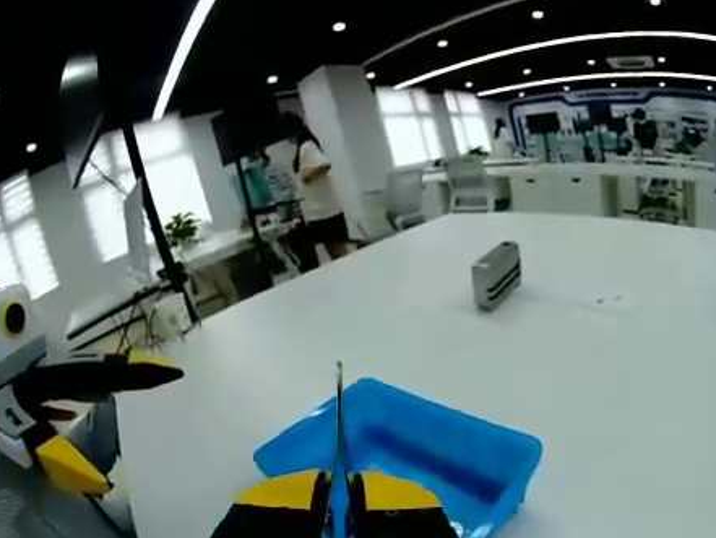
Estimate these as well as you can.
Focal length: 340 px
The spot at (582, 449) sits 19.9 cm from the camera.
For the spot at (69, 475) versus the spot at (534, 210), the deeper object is the spot at (534, 210).
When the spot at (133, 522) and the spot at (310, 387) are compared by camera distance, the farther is the spot at (310, 387).
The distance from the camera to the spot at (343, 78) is 357.2 cm.
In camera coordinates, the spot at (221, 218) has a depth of 404.0 cm.
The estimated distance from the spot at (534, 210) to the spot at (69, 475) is 277.8 cm.
